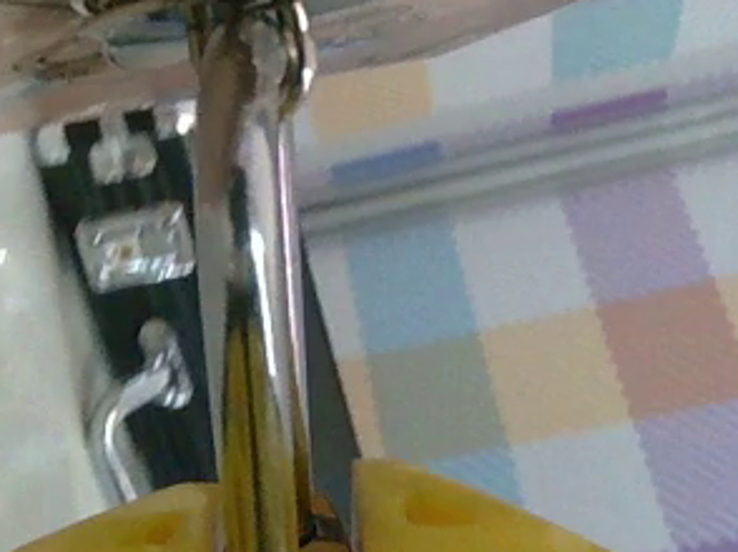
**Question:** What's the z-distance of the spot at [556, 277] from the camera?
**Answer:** Around 78.1 centimeters.

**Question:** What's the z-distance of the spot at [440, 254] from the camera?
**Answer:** Around 80.2 centimeters.

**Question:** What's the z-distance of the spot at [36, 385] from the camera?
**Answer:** Around 32.7 centimeters.

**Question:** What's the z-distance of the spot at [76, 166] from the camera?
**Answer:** Around 35.4 centimeters.

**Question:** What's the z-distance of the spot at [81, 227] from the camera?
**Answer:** Around 36.1 centimeters.

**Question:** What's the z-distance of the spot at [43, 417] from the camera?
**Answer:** Around 32.7 centimeters.

